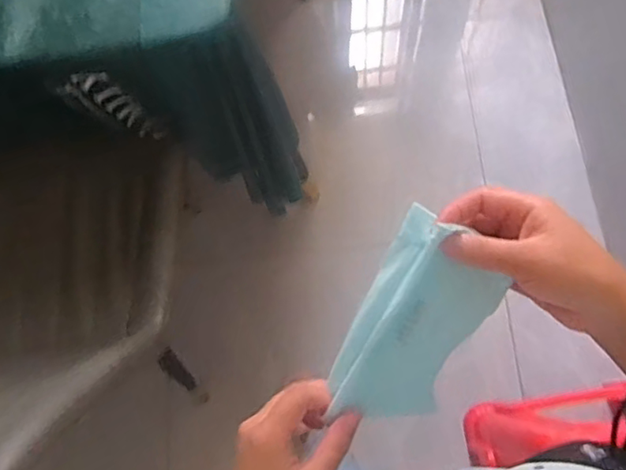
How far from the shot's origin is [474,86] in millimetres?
1560

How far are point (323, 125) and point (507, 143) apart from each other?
0.886 metres

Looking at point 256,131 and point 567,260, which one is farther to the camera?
point 256,131

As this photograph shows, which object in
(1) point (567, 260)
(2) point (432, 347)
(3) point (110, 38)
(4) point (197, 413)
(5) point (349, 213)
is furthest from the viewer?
(5) point (349, 213)

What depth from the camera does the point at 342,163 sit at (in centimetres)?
164.3

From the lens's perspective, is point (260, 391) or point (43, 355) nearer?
point (43, 355)

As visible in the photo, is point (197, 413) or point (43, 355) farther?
point (197, 413)

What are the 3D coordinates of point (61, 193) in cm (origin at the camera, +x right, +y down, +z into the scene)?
(-44.0, -7.6, 106.3)

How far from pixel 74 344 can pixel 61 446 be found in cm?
48.8

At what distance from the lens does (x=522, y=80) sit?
5.139 ft

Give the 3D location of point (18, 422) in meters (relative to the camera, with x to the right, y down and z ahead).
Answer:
(-0.315, 0.199, 0.666)

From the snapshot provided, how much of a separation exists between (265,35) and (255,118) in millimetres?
602

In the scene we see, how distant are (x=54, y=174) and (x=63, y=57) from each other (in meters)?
0.295

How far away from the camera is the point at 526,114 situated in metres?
1.549

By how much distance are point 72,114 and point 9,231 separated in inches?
9.37

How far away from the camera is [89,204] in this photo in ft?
3.481

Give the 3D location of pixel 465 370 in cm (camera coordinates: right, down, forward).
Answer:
(35.5, 31.0, 139.7)

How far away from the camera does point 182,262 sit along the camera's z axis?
1.504 metres

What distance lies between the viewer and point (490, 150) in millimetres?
1523

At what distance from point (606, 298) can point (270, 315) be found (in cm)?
127.9

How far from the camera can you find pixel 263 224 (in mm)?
1550

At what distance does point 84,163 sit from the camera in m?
1.052

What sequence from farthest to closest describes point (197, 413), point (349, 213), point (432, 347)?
point (349, 213)
point (197, 413)
point (432, 347)
